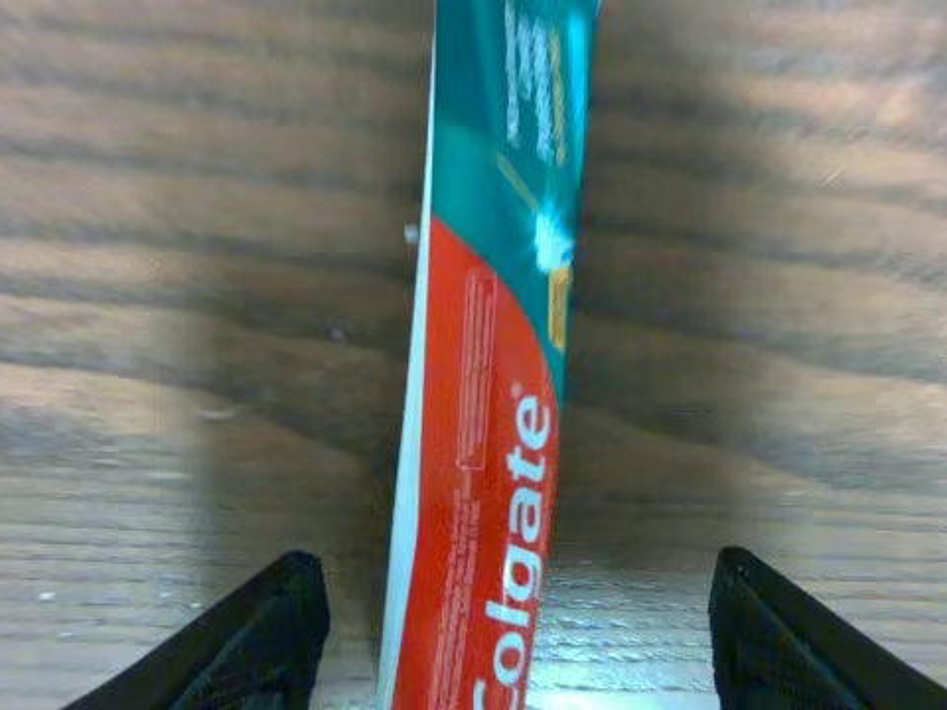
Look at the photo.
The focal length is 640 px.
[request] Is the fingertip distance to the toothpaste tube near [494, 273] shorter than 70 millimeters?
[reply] yep
